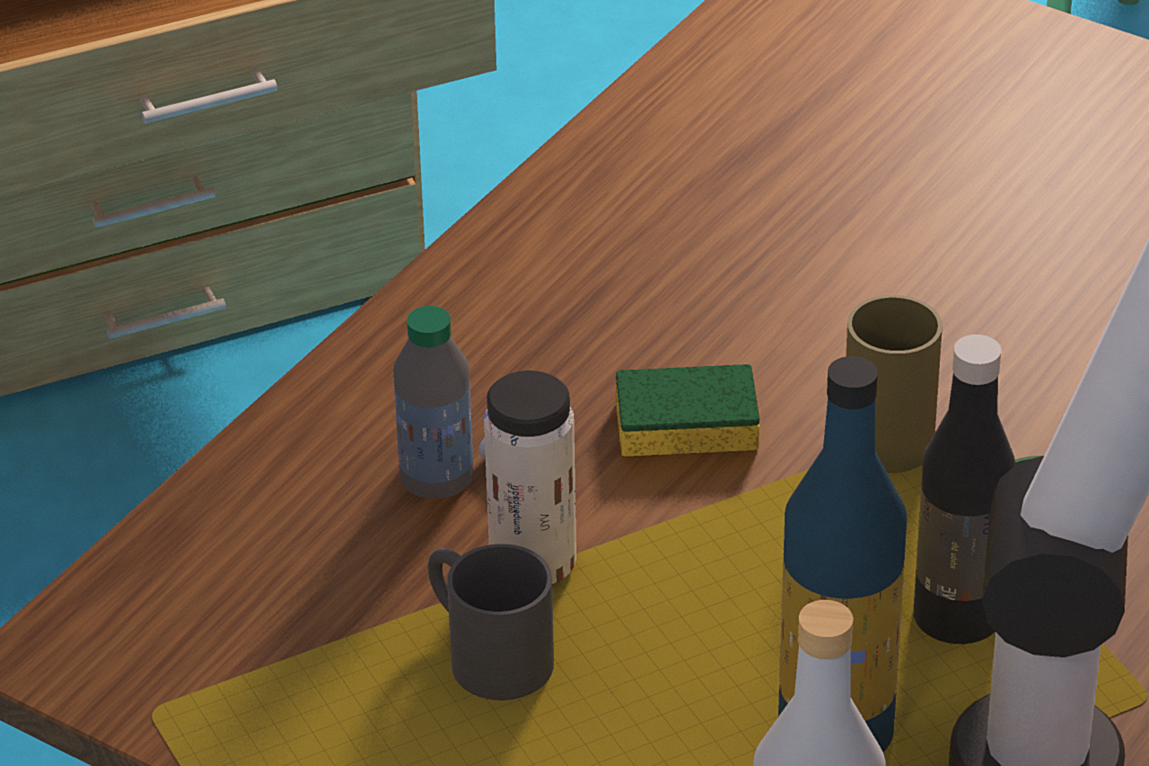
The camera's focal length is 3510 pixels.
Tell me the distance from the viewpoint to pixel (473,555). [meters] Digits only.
2.32

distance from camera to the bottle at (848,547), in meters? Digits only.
2.15

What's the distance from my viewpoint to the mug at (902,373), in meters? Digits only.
2.44

